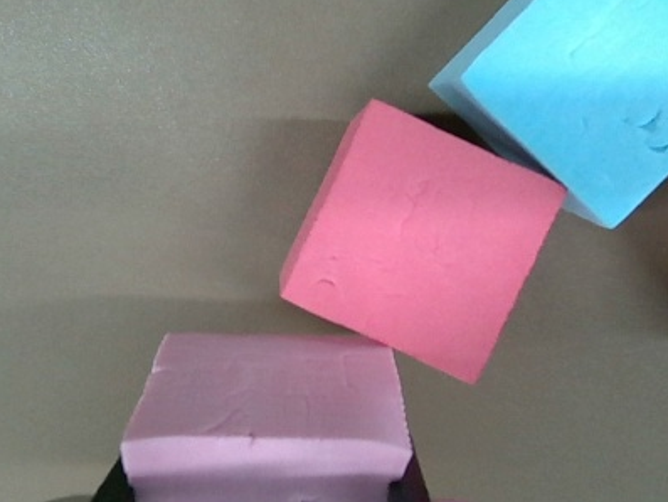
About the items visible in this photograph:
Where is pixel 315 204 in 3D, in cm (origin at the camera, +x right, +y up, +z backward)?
(-0.6, 1.6, -22.1)

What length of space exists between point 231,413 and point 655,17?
144 mm

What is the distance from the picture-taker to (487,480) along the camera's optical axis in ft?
0.865

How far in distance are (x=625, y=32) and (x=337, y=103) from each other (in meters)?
0.097

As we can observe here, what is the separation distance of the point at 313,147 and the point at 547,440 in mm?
146

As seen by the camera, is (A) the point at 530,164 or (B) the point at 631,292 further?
(B) the point at 631,292

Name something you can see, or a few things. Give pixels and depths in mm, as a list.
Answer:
- light blue block [609,58]: 171 mm
- red block [421,240]: 181 mm
- pink block [265,479]: 129 mm

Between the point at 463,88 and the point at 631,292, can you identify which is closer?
the point at 463,88

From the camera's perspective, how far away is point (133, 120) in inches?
9.16

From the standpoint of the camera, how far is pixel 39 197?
0.239 meters

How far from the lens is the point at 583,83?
0.172 metres

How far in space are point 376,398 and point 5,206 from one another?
170mm

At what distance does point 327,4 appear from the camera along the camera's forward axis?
8.81 inches

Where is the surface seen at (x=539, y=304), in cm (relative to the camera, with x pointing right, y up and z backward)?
(7.7, -2.0, -24.7)

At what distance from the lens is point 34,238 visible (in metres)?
0.243

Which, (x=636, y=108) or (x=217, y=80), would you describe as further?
(x=217, y=80)

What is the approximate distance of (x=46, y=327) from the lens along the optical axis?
251 millimetres

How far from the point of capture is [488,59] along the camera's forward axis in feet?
0.561
